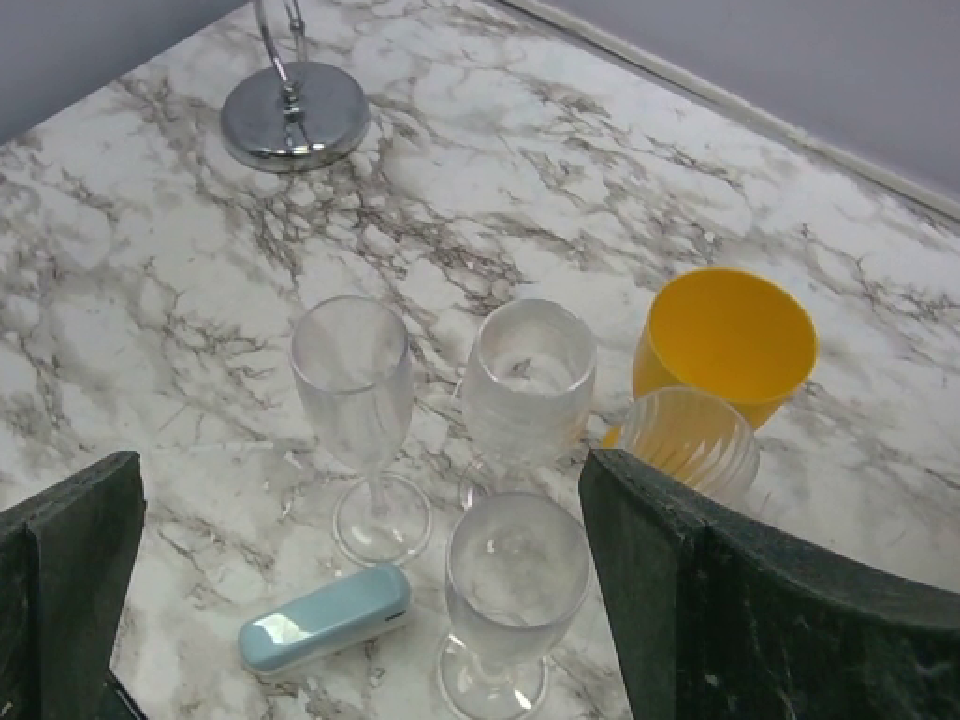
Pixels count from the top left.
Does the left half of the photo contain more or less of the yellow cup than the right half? less
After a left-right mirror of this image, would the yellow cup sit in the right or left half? left
